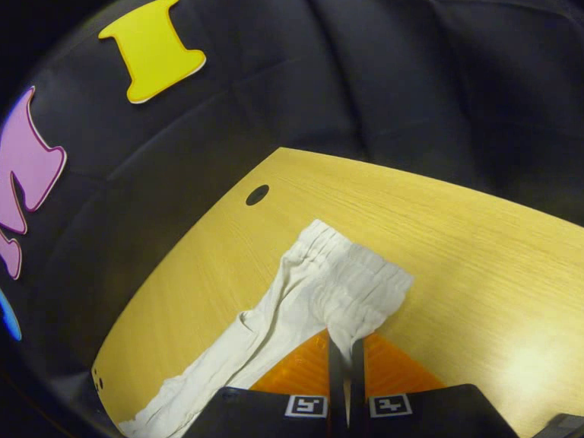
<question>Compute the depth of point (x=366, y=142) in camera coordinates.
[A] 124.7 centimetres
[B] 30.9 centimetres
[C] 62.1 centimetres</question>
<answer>[C]</answer>
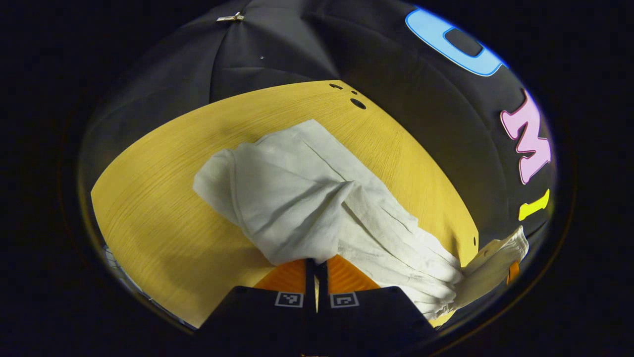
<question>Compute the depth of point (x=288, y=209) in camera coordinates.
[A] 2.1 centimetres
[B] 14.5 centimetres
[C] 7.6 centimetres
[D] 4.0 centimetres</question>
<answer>[B]</answer>
